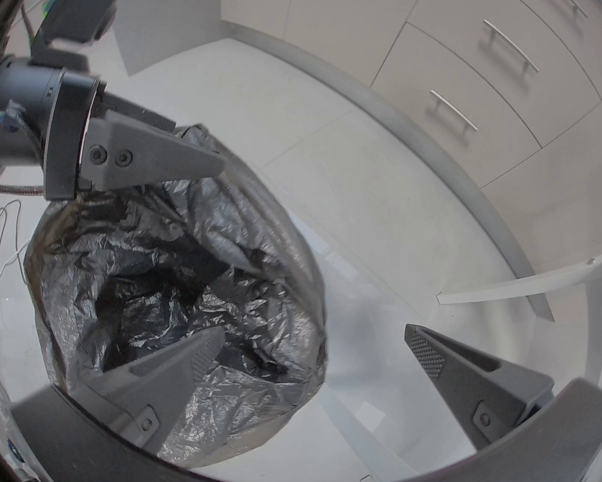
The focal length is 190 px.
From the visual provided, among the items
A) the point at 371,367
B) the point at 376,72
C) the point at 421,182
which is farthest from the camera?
the point at 421,182

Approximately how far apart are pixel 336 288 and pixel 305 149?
13.74 inches

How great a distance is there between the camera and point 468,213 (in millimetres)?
535

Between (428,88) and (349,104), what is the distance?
290mm

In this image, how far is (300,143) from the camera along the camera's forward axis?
18.48 inches

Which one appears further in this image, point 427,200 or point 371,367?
point 427,200

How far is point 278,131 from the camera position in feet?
1.54

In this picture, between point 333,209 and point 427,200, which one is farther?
point 427,200

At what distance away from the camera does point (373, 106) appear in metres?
0.54

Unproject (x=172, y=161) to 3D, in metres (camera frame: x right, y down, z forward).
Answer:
(-0.058, -0.035, 0.073)

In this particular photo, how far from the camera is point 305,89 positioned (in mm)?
553

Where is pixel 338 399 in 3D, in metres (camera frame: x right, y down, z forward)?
(0.070, 0.314, 0.309)

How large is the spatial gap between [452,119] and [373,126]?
0.26 meters

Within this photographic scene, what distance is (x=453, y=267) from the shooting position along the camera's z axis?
0.45 m

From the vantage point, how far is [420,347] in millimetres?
76

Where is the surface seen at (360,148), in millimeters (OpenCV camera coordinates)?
(172, -270, 506)

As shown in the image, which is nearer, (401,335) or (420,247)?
(401,335)

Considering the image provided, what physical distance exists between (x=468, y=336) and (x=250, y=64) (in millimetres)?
1188

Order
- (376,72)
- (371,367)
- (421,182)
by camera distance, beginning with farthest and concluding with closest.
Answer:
(421,182) → (376,72) → (371,367)

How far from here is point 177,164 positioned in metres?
0.08

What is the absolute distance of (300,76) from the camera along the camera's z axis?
57.7 centimetres

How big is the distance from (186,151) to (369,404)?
494mm

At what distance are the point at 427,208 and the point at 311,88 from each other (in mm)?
569
